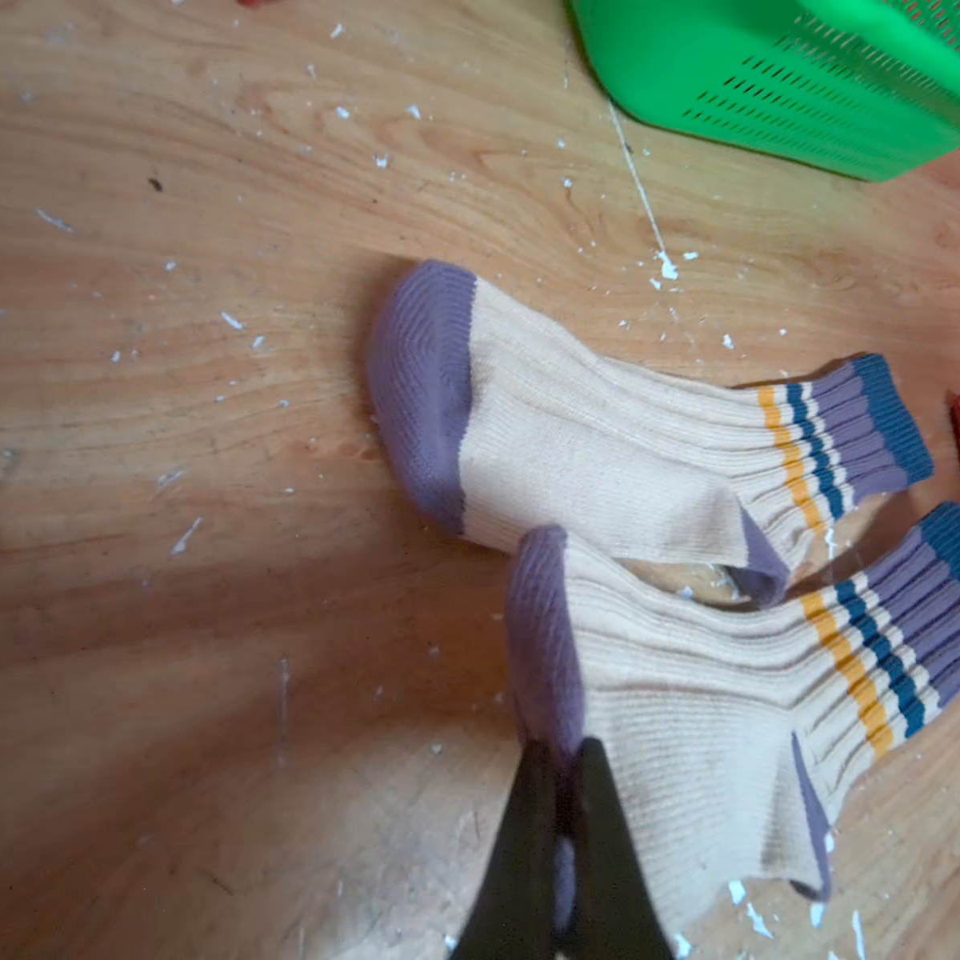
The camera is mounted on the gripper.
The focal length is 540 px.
Operator: Bucketing x into two bins where bin 0 is the right half, which does the part of the green basket @ (858, 88) fall in, column 1 or column 0?
Robot: column 0
Operator: If you faced the camera, which of your ears, left or right, would be farther from the green basket @ (858, 88)?
Robot: right
